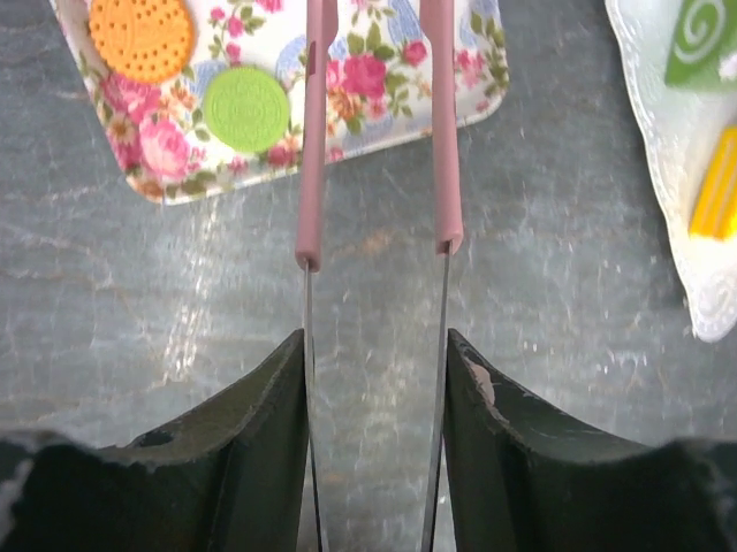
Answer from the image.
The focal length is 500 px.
Should someone push the green roll cake rightward, as the camera sees it, to bring it within the gripper's reach? -> no
If air were blown at the green roll cake from the outside inward toward the photo's middle, which way would the green roll cake be pushed, left or right? -> left
